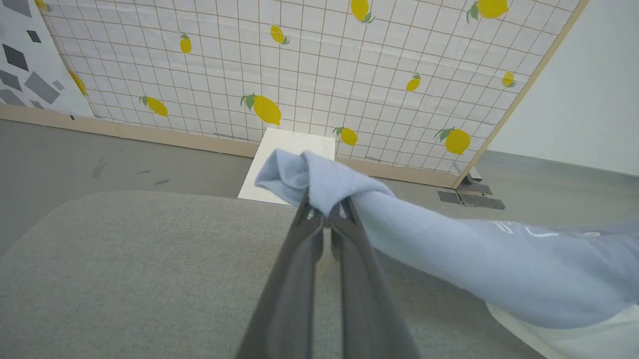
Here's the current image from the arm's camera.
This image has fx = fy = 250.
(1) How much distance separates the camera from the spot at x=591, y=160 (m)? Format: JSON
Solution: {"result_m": 0.995}
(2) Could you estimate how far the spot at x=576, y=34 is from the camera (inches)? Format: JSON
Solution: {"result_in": 26.9}
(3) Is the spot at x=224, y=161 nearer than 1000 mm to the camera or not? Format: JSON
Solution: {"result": true}
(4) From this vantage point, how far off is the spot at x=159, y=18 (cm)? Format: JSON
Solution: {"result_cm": 56.9}
